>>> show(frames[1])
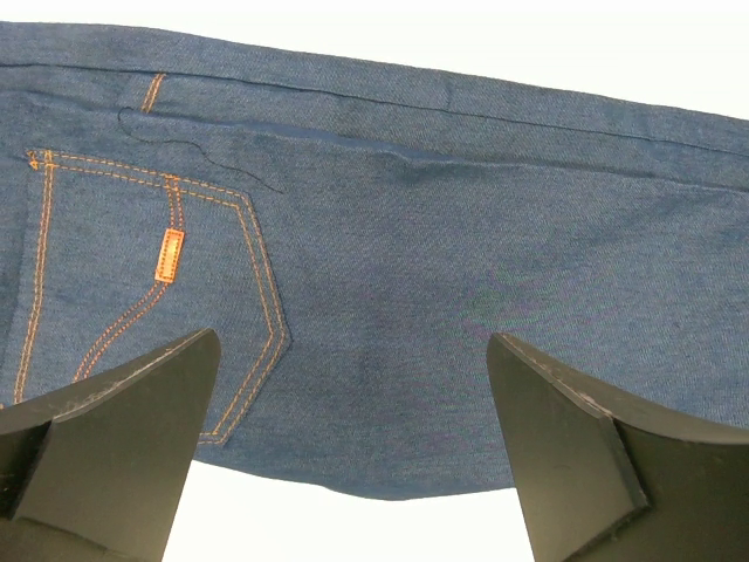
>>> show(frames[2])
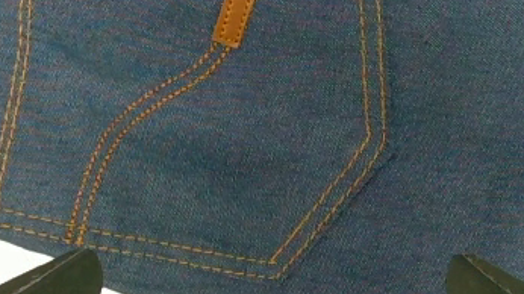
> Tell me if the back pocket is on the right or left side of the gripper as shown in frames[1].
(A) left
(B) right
A
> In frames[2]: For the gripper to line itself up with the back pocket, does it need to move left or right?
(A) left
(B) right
A
